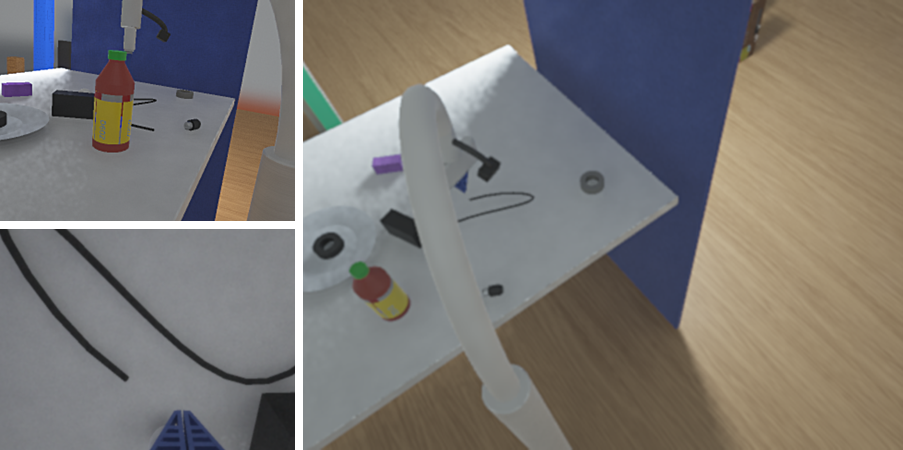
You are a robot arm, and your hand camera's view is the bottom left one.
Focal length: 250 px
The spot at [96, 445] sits 250 millimetres from the camera.
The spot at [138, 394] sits 224 millimetres from the camera.
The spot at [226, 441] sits 250 millimetres from the camera.
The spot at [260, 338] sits 201 millimetres from the camera.
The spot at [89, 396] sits 225 millimetres from the camera.
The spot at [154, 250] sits 172 millimetres from the camera.
